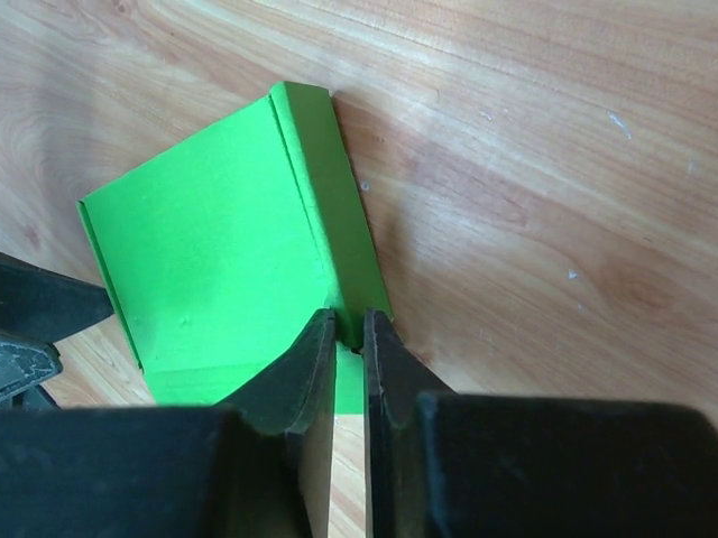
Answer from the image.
Query: Taking 100 mm as the threshold, is the spot at pixel (191, 365) beyond it from the camera?
Result: yep
Query: I wonder if the spot at pixel (175, 262) is further away from the camera than the spot at pixel (83, 270).
Result: nope
Query: Estimate the camera's range to the spot at pixel (407, 73). Give it in millimetres. Reply in plain English.
Result: Its depth is about 143 mm.
Query: What's the camera's distance to the spot at pixel (541, 393)? Give it in millimetres. Reply in plain English.
Result: 147 mm, roughly.
Query: i need the depth for the spot at pixel (306, 189)
Give it in millimetres. Reply in plain English.
Result: Roughly 140 mm from the viewpoint.
Query: What's the distance from my viewpoint to the spot at pixel (567, 268)? Give it in millimetres. Reply in plain English.
Result: The depth is 131 mm.
Query: The spot at pixel (175, 262) to the spot at pixel (191, 365), how far? Give it in millimetres. Reply in plain English.
Result: Straight line: 43 mm.
